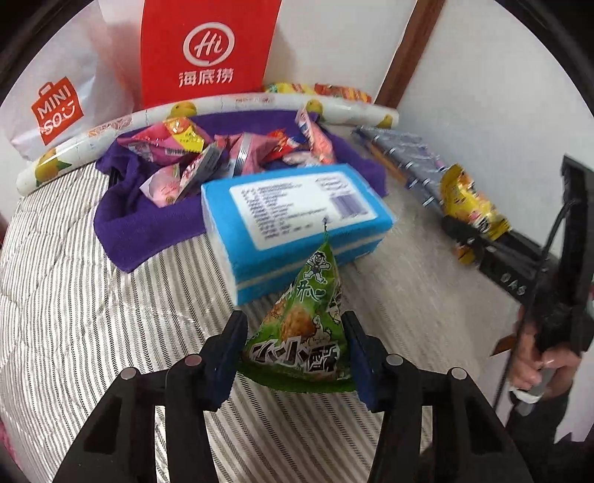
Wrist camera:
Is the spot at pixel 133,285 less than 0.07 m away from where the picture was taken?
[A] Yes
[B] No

B

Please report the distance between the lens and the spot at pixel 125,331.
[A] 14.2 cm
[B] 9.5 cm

A

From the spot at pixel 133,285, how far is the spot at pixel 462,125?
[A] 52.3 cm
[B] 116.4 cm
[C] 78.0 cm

C

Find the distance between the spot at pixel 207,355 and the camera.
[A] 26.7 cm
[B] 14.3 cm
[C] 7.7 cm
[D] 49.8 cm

C

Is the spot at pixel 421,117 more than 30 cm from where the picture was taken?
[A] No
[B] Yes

B

